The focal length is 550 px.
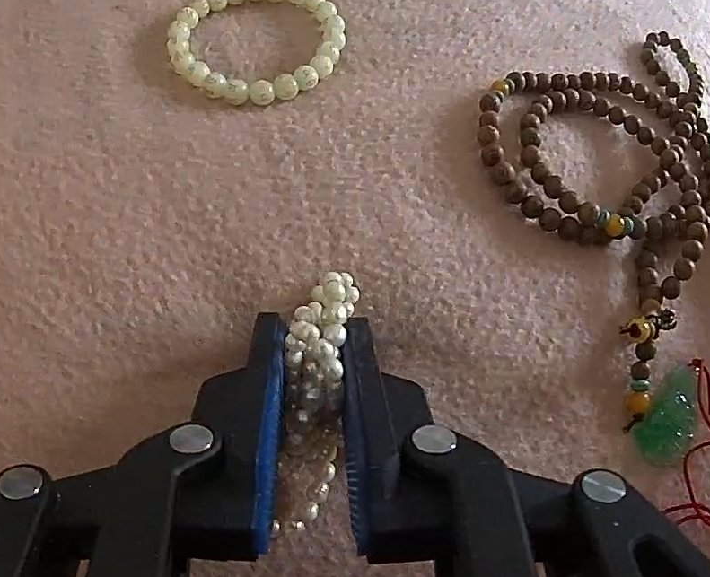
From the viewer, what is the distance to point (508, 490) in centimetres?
7.1

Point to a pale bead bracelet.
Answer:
(257, 52)

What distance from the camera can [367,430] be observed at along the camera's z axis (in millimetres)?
88

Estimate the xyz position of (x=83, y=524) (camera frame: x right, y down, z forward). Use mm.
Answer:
(-36, 34, 65)

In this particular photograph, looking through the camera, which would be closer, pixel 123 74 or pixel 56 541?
pixel 56 541

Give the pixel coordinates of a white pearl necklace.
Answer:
(325, 317)

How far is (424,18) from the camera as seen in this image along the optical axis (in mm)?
184

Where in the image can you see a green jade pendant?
(665, 424)

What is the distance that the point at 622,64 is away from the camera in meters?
0.193

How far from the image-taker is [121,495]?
0.216 ft

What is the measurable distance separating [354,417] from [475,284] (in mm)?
61

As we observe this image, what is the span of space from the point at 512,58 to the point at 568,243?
7.6 cm

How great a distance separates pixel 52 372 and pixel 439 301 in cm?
9.4

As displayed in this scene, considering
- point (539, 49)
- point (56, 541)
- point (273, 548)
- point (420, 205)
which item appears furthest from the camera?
point (539, 49)

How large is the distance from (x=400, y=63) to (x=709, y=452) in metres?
0.156

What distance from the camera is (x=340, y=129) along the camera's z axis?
15.5 centimetres

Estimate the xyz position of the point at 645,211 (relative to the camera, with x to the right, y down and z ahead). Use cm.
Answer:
(9.4, -2.1, 16.1)

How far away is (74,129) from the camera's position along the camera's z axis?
14.1 cm

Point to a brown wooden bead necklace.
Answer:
(592, 156)

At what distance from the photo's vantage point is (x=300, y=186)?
14.4 cm

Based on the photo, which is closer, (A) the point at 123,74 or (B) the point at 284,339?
(B) the point at 284,339
